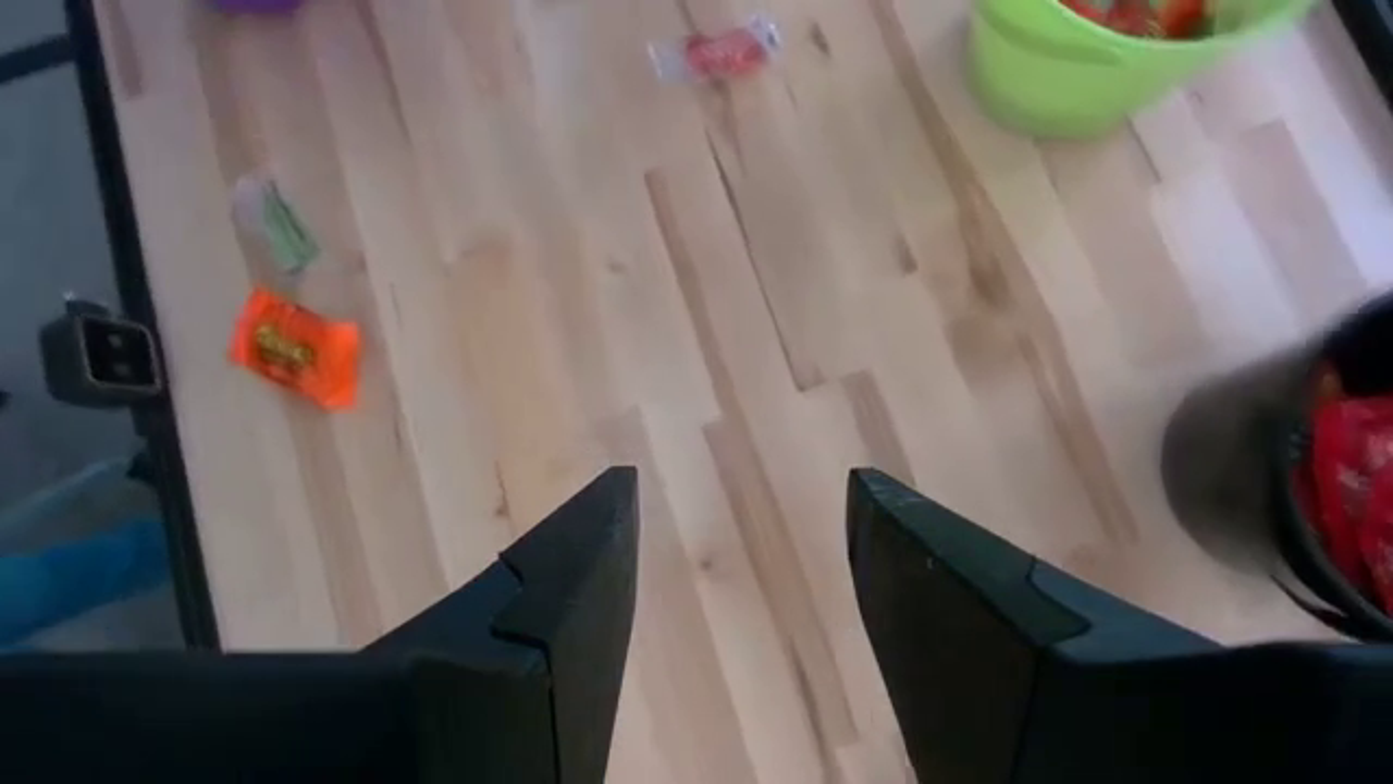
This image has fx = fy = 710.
width of the orange candy at (297, 347) = 46 mm
the round green cup vs the red candy wrapper at (723, 55) nearer = the round green cup
